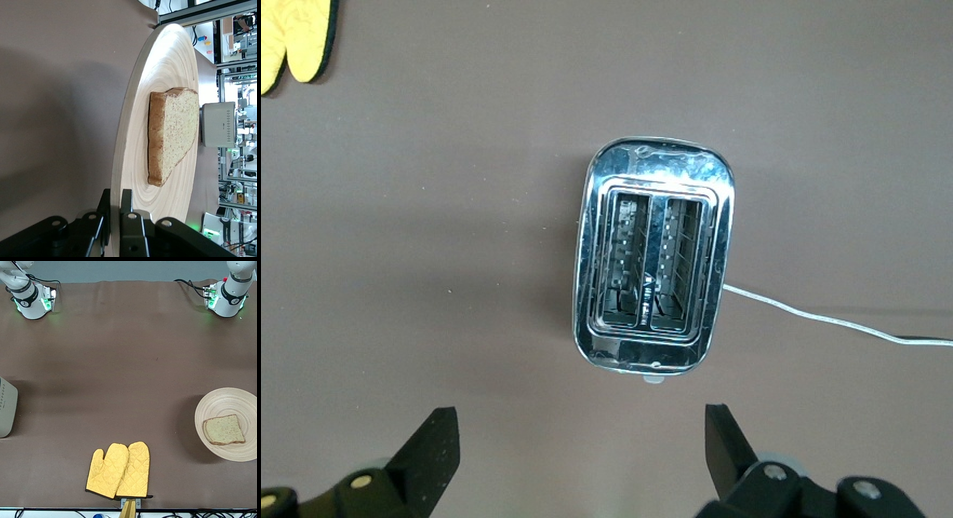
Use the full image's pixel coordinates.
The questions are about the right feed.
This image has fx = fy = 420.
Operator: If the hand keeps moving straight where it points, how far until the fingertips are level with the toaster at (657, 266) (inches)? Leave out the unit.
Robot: 10.6
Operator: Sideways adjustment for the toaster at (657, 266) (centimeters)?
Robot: right by 6.2
